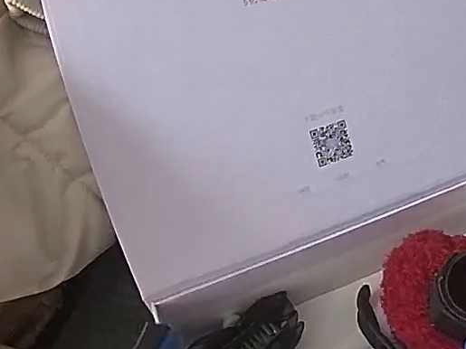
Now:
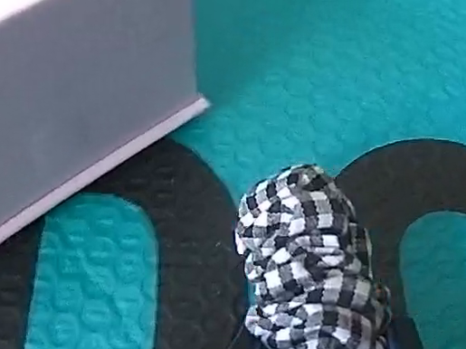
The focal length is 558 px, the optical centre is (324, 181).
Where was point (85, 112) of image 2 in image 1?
out of view
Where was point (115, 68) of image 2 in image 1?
out of view
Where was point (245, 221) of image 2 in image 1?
out of view
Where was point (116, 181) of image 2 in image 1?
out of view
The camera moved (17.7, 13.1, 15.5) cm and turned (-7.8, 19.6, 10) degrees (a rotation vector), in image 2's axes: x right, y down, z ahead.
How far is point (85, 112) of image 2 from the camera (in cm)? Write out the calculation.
In image 1: out of view, so can't triangulate
Depth ≈ 12.3 cm
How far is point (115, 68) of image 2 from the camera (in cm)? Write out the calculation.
In image 1: out of view, so can't triangulate
Depth ≈ 12.1 cm
